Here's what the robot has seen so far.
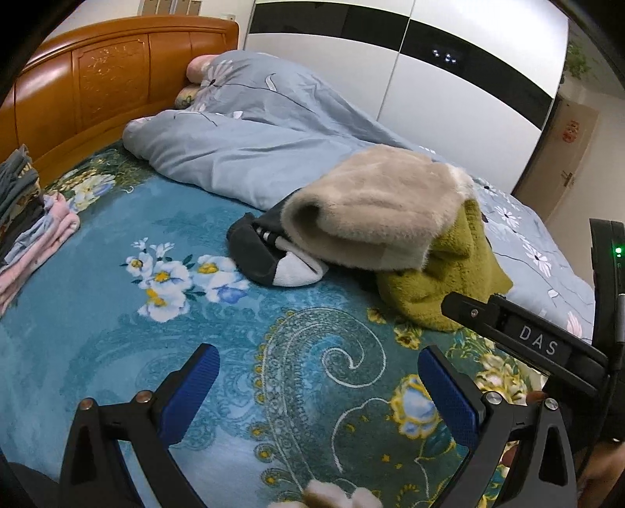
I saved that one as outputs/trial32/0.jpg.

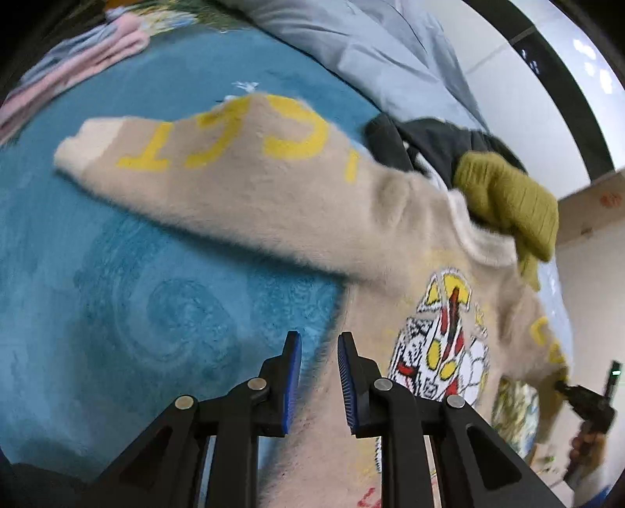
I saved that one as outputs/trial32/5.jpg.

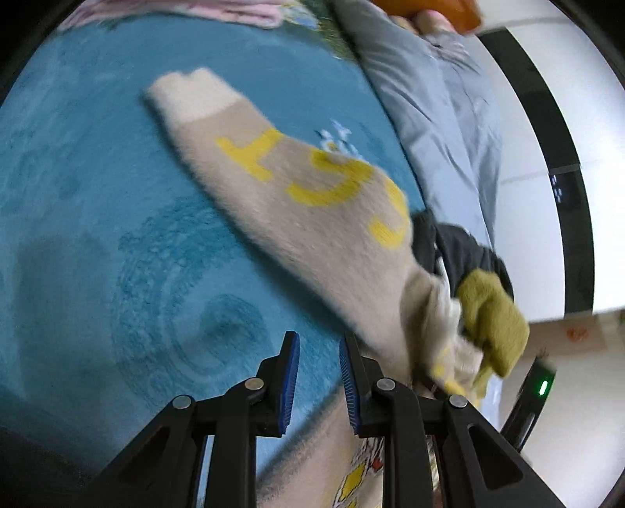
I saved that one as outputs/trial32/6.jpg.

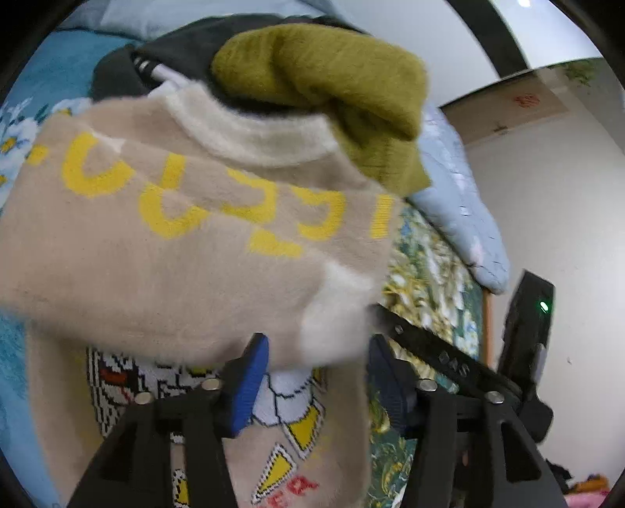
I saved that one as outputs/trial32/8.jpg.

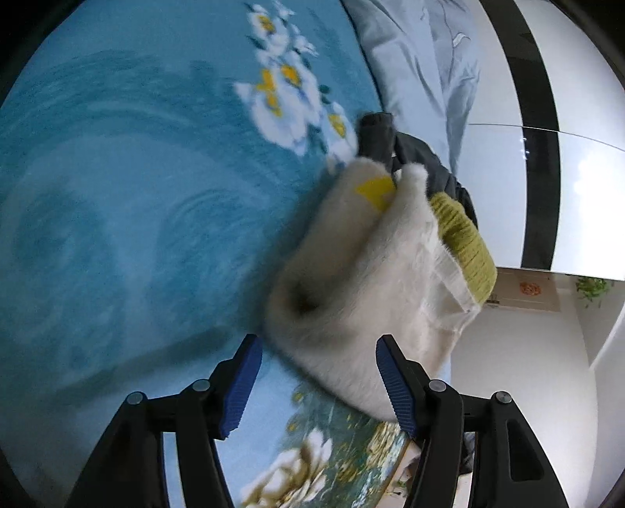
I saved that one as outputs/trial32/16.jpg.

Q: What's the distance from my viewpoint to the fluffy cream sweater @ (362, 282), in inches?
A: The fluffy cream sweater @ (362, 282) sits about 5.9 in away.
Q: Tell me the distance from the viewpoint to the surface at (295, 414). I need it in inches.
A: The surface at (295, 414) sits about 7.0 in away.
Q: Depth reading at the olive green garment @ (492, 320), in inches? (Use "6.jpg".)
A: About 13.5 in.
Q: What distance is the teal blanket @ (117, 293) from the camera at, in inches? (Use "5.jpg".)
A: The camera is 5.0 in from the teal blanket @ (117, 293).
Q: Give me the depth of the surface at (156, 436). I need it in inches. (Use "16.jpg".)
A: 2.1 in, roughly.
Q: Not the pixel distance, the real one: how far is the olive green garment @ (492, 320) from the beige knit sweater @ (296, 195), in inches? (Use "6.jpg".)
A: It comes to 15.8 in.
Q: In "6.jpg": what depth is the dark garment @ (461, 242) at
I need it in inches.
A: 16.0 in from the camera.
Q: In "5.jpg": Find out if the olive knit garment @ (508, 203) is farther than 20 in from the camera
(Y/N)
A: N
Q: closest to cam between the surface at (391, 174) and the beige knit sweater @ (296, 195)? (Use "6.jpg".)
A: The beige knit sweater @ (296, 195) is nearer the lens.
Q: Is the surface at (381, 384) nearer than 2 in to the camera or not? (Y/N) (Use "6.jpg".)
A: N
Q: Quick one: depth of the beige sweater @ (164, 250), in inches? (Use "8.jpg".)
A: Roughly 4.5 in from the viewpoint.
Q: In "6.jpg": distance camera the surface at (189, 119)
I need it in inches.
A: Around 5.1 in.
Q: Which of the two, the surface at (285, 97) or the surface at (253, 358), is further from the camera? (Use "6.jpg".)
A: The surface at (285, 97) lies farther out.
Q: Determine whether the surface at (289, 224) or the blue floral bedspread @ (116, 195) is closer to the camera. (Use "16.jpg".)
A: The nearer one is the blue floral bedspread @ (116, 195).
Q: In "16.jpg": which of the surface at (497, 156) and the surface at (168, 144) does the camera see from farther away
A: The surface at (497, 156) is further.
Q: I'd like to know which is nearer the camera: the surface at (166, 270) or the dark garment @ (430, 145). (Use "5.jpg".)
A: The surface at (166, 270), I think.
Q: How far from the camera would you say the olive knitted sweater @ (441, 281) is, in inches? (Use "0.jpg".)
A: I'd say 11.7 in.
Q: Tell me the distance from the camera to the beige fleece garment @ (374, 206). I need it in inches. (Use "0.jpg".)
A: 10.8 in from the camera.
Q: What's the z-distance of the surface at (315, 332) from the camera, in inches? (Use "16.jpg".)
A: Close to 5.8 in.
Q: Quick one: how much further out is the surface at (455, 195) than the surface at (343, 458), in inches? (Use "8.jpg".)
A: 11.0 in more distance.
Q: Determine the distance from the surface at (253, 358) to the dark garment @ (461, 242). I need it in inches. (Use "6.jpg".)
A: About 16.7 in apart.
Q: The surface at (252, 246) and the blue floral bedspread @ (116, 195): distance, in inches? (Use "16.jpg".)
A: I get 3.3 in.
